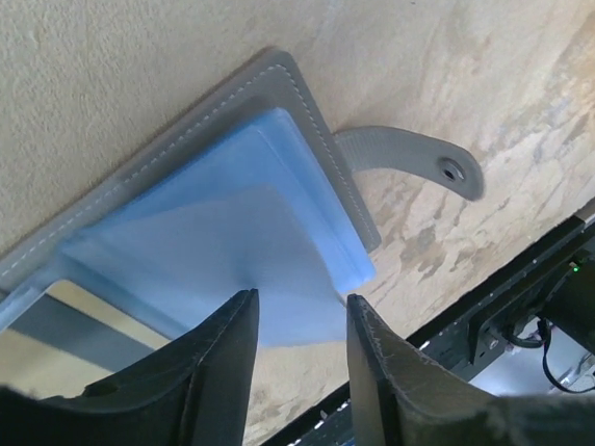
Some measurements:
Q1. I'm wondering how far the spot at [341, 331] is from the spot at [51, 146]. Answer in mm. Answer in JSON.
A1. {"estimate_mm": 130}

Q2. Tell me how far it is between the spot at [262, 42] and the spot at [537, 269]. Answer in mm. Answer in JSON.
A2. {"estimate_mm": 306}

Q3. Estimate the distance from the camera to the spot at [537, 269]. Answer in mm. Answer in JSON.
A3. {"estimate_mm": 340}

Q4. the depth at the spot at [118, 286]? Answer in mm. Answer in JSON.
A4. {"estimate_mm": 139}

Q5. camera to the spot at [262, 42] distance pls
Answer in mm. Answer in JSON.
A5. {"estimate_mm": 126}

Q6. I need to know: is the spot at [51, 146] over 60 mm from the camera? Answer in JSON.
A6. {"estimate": true}

